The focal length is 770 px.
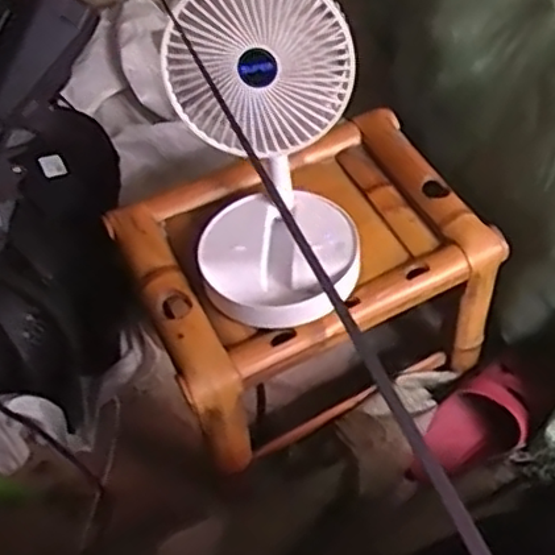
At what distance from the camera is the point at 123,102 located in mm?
1362

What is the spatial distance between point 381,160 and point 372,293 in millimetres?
197

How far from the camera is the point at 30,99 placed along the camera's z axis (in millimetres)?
377

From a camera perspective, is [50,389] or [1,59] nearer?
[1,59]

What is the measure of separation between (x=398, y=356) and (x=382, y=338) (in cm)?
3.7

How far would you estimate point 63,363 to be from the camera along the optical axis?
37.30 inches

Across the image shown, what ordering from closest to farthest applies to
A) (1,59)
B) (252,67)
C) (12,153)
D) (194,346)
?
(1,59) → (252,67) → (194,346) → (12,153)

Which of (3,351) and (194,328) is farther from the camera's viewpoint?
(3,351)

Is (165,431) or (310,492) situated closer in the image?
(310,492)

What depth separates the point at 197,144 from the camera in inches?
47.17

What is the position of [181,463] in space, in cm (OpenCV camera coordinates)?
(-11.9, 23.1, 98.6)

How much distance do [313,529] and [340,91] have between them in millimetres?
448

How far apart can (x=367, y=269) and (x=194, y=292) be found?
178 mm

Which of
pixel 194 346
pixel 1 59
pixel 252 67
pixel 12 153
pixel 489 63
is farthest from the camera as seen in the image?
pixel 489 63

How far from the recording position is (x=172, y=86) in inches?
26.06

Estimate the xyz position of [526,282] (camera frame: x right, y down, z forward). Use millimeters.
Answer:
(276, 6, 840)

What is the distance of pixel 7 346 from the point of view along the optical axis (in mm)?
910

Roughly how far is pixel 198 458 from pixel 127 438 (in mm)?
91

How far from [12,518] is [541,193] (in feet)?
2.294

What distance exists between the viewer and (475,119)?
0.965m

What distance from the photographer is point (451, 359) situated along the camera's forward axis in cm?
93.7

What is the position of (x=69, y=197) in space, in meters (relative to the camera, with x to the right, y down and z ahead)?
(-0.266, -0.104, 0.994)

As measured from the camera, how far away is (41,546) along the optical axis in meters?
0.919
